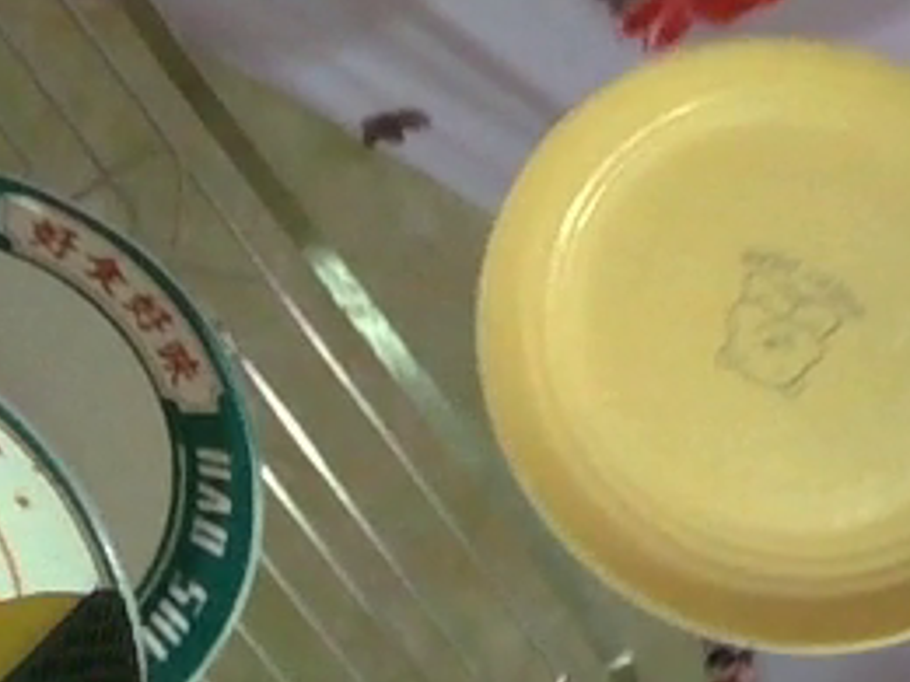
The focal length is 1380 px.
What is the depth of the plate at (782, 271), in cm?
45.2
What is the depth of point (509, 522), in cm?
74.1
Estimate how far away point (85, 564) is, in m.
0.309
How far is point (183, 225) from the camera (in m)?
0.638
